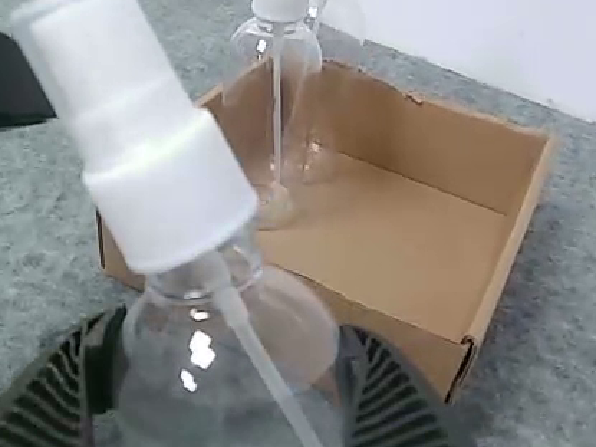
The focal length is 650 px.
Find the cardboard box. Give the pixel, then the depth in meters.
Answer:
(457, 186), 0.362 meters

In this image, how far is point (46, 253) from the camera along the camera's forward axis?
29.1cm

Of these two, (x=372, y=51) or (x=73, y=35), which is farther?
(x=372, y=51)

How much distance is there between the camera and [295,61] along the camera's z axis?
0.290m

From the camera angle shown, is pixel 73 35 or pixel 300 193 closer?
pixel 73 35

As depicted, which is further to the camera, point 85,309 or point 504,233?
point 504,233

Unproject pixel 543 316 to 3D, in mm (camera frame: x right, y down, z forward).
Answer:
(113, 43, 312)

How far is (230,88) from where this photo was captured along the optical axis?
0.299 meters

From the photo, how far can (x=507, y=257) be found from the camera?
250 mm

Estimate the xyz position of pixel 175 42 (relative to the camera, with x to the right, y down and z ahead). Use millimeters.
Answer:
(-89, -132, 464)

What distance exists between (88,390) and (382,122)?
0.914ft

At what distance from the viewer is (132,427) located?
0.116m

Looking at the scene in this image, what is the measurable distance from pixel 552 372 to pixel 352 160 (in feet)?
0.521

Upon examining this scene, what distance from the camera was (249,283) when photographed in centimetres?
10.8

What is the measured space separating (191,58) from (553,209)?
10.02 inches

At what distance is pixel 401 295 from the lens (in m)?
0.307

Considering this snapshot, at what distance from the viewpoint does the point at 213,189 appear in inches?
3.82

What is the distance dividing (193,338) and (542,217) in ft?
0.989
